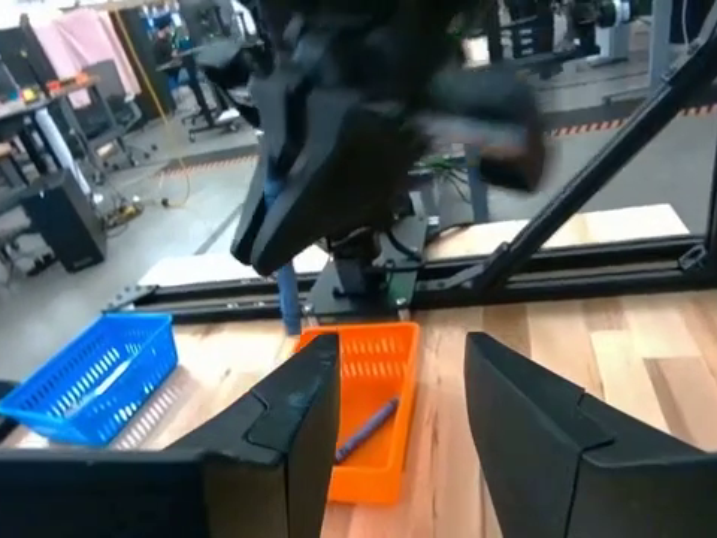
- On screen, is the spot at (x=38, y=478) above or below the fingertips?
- Below.
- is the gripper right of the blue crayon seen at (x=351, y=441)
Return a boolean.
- True
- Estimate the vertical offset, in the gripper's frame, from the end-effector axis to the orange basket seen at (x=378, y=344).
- Down: 15.5 cm.
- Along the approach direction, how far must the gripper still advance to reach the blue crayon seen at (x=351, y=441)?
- ~22.6 cm.
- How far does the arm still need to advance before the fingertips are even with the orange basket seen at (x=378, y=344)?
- ~29.4 cm.
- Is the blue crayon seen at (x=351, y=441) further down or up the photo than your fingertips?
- Down.
